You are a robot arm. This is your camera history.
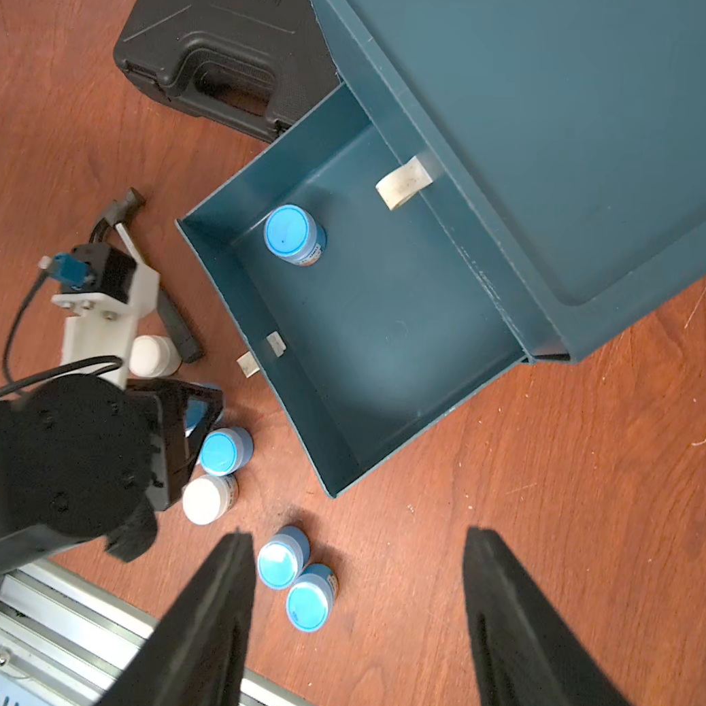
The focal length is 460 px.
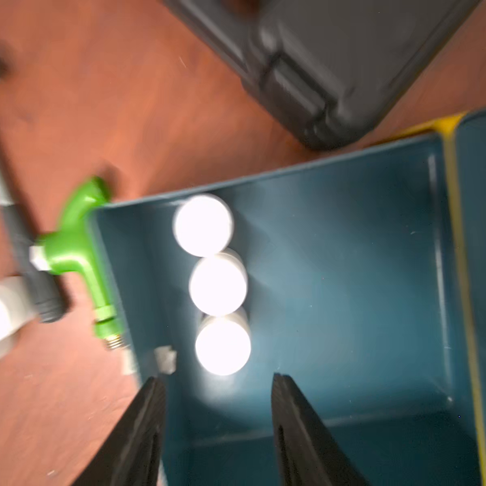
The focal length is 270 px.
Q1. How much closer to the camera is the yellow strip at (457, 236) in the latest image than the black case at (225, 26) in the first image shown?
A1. 260mm

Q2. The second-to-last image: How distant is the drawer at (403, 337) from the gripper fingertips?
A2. 238mm

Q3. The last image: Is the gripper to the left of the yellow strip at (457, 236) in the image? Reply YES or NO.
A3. YES

